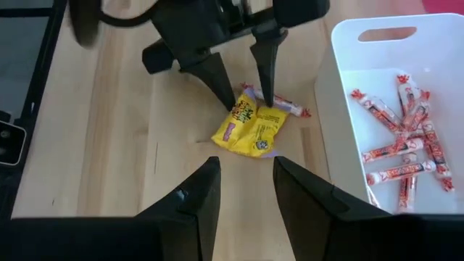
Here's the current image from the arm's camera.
end effector aim correction toward the white bin at pixel <363, 64>: 14.9 cm to the right, 2.9 cm up
gap fingertips the yellow wrapper at pixel <250, 127>: 14.3 cm
end effector approach offset of the white bin at pixel <363, 64>: 19.6 cm
